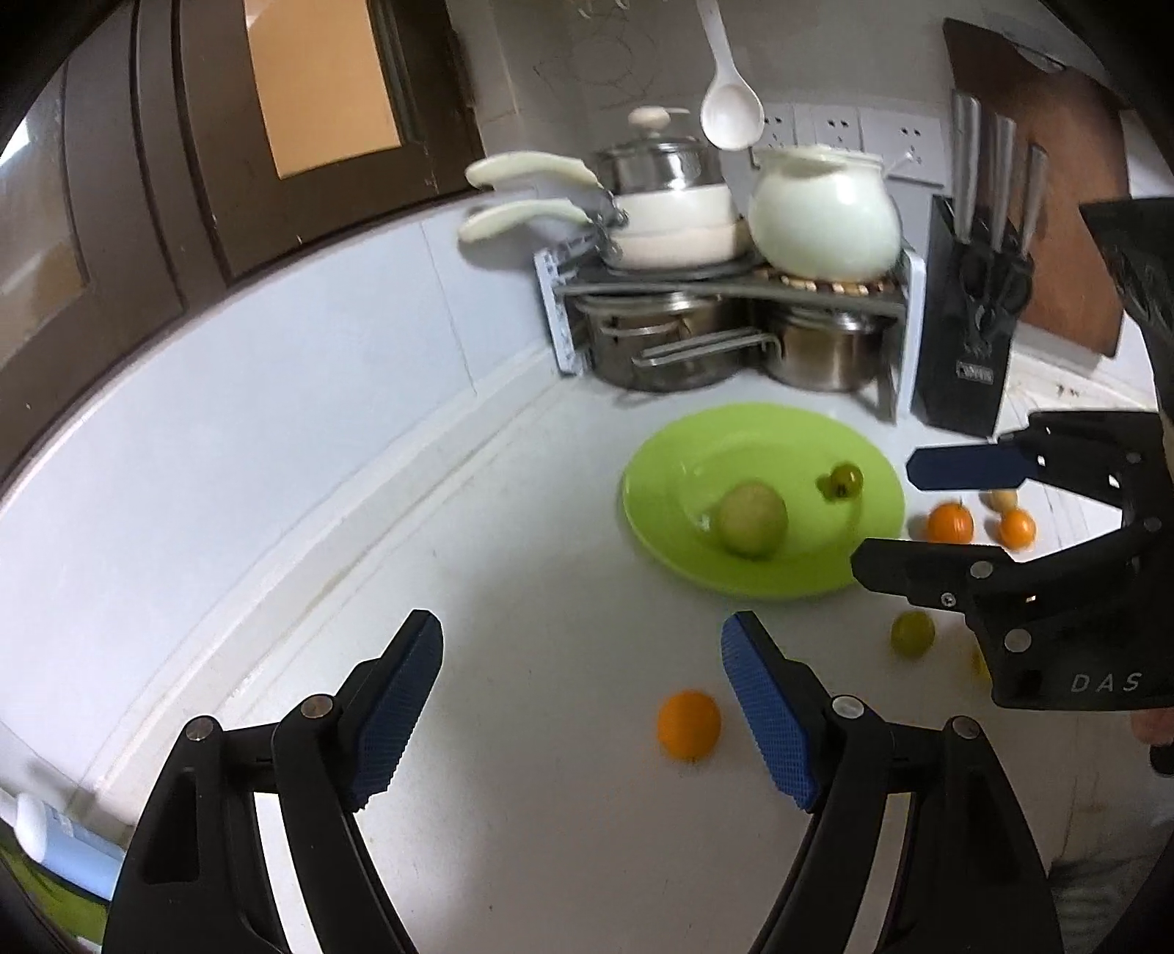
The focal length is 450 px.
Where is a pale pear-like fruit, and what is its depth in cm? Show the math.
Position in the image: (750, 519)
Opposite edges: (734, 555), (764, 482)
Span in the image = √((764 - 734)² + (555 - 482)²) = 79 px
Actual span ≈ 5.2 cm
Depth = focal length · actual span / span in the image = 450 · 5.2 / 79 = 29.6 cm
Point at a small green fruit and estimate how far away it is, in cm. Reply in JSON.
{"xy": [842, 481], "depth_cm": 29.8}
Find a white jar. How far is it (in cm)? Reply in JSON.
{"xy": [822, 213], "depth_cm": 28.5}
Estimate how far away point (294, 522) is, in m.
0.324
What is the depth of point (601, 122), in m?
0.415
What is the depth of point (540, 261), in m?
0.455
